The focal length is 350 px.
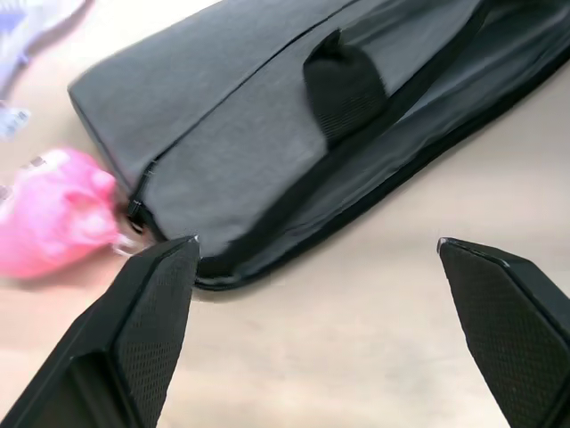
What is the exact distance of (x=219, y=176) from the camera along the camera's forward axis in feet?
0.66

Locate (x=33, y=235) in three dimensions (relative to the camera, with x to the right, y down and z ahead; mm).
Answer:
(-149, 12, 202)

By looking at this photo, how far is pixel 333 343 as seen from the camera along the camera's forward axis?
171 millimetres

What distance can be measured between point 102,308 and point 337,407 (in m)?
0.13

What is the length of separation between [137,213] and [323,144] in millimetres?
122

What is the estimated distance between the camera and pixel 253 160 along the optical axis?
199 mm

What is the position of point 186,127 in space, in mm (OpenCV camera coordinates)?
(-64, -55, 222)

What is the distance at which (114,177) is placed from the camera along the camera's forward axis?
0.23 meters

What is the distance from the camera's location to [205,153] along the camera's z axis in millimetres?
211

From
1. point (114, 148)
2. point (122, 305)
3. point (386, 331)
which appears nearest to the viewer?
point (122, 305)

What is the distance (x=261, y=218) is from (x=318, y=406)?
9.4cm

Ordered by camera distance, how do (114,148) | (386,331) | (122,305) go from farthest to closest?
(114,148)
(386,331)
(122,305)

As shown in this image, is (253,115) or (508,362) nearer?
(508,362)

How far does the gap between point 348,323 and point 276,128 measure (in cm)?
11.3

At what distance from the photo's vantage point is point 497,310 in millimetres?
75

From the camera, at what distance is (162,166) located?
0.22 meters

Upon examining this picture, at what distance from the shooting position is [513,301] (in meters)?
0.07

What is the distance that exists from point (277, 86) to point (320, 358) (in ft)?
0.51

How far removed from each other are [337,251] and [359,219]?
0.02 m

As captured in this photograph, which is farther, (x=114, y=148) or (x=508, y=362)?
(x=114, y=148)

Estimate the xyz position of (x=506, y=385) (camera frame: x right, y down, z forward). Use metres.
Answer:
(0.046, 0.036, 0.073)

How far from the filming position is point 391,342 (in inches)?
6.34

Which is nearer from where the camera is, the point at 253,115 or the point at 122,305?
the point at 122,305
